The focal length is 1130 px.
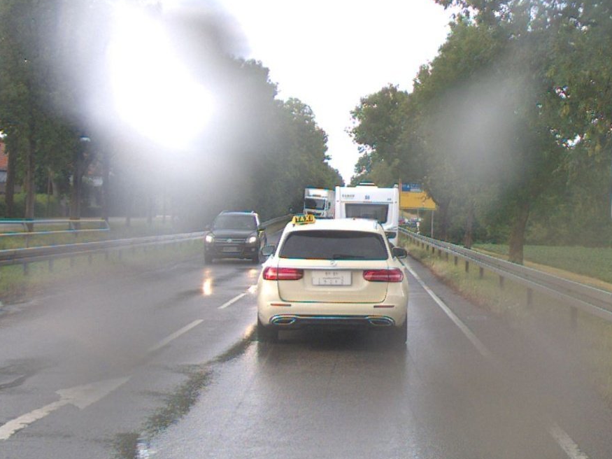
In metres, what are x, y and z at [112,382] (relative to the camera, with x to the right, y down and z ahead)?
(-1.74, 1.32, 10.42)

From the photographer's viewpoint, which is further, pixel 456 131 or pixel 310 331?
pixel 456 131

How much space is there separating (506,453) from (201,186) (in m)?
66.2

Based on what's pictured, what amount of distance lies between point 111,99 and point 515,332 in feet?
153

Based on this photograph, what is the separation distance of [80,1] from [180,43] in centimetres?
1409

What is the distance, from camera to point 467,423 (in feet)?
28.0

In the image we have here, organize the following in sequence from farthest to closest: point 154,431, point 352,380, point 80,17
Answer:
point 80,17
point 352,380
point 154,431

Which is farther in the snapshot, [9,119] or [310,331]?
[9,119]

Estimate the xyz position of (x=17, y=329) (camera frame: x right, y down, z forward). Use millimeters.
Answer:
(-3809, 1275, 15475)

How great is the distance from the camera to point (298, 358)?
491 inches

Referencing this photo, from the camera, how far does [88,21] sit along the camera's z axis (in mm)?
51371

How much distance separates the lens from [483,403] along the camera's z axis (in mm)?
9439

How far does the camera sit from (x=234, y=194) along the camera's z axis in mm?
74198

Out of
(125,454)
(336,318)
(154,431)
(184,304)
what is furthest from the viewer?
(184,304)

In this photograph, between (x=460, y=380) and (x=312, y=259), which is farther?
(x=312, y=259)

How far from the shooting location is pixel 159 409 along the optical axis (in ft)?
29.7

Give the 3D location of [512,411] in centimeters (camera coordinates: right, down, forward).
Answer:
(164, 138, 889)

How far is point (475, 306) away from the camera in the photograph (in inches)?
771

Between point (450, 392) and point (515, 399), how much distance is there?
69cm

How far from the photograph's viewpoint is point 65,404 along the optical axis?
9258 millimetres

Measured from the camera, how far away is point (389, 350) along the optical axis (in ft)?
42.4

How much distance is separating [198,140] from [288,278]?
53.0 meters

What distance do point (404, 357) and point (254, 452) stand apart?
5.41 meters
